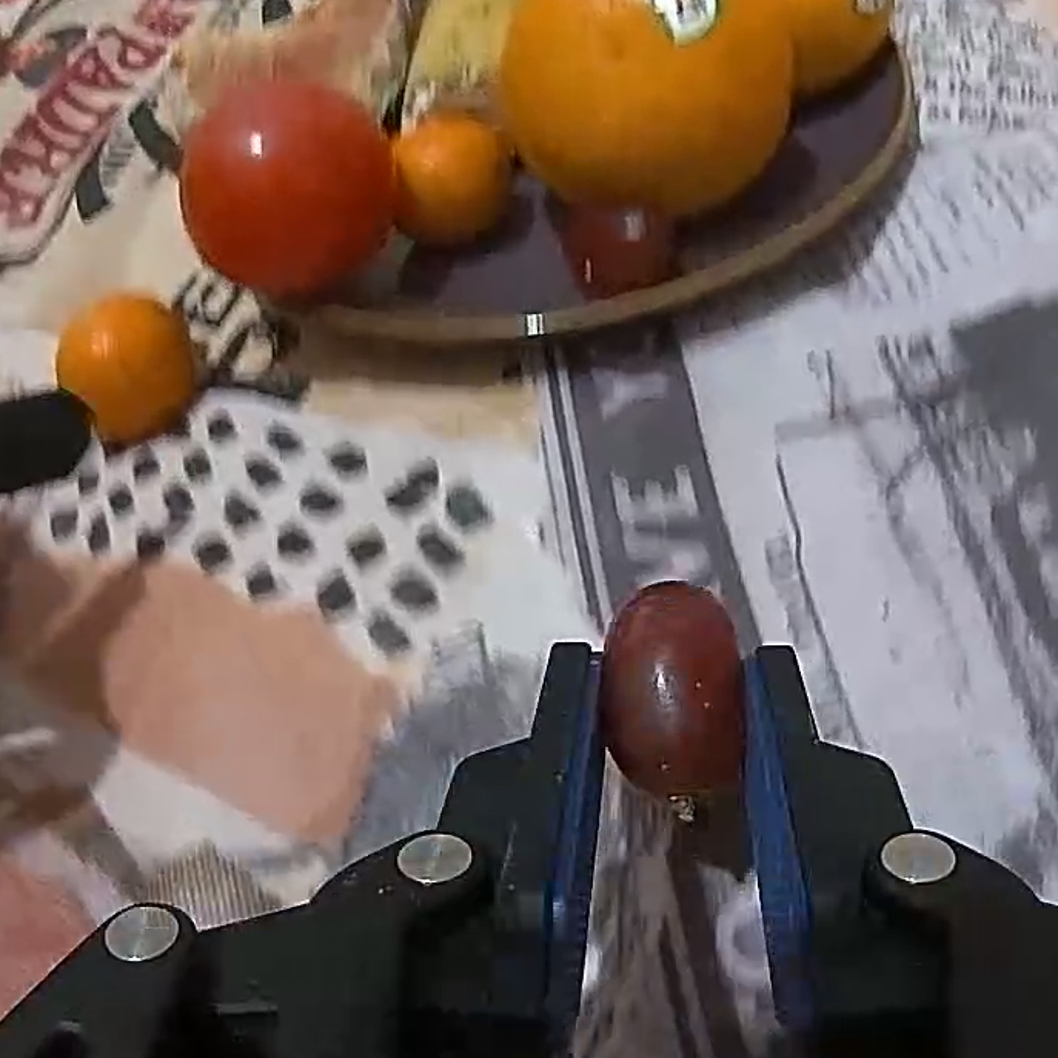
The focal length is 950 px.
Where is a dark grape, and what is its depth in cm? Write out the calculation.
Position in the image: (621, 242)
Endpoints: (564, 250), (675, 250)
Span in pixels = 675 - 564 = 111 px
Actual span ≈ 2.4 cm
Distance from the camera = focal length · actual span / span in pixels = 950 · 2.4 / 111 = 20.5 cm
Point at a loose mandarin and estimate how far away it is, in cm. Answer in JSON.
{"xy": [125, 367], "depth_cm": 20.2}
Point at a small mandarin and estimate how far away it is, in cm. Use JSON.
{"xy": [450, 179], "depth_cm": 21.2}
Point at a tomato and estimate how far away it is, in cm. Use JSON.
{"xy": [288, 184], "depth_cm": 17.9}
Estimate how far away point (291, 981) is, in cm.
6.2
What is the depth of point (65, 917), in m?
0.130
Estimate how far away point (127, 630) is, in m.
0.176
